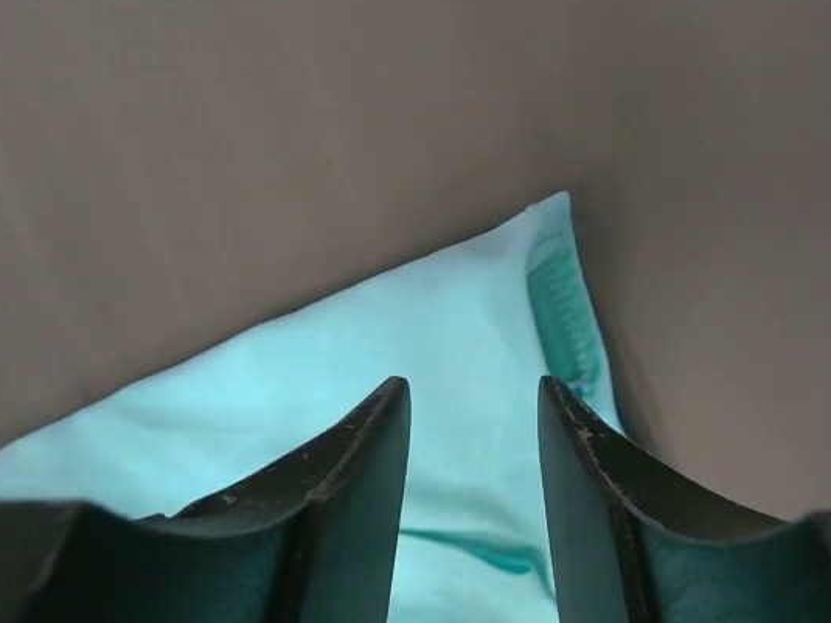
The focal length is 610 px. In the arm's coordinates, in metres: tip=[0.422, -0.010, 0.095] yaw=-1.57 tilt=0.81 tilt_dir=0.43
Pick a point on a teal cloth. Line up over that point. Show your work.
Teal cloth: pixel (485, 316)
Going straight down, the gripper lands at: (536, 348)
Offset right in the picture ~ -0.018 m
Offset up in the picture ~ 0.009 m
Picture right, in the arm's axes = (cos(yaw), sin(yaw)) = (cos(-1.57), sin(-1.57)) = (0.001, -1.000)
Picture up, in the arm's axes = (-sin(yaw), cos(yaw)) = (1.000, 0.001)
Move = offset right * picture right + offset up * picture up = -0.018 * (0.001, -1.000) + 0.009 * (1.000, 0.001) = (0.009, 0.018) m
New position = tip + move = (0.422, -0.010) + (0.009, 0.018) = (0.431, 0.008) m
Distance to move = sqrt(0.009**2 + 0.018**2) = 0.02012 m
Lined up already (within 0.02 m)? 0.02012 >= 0.02, so no
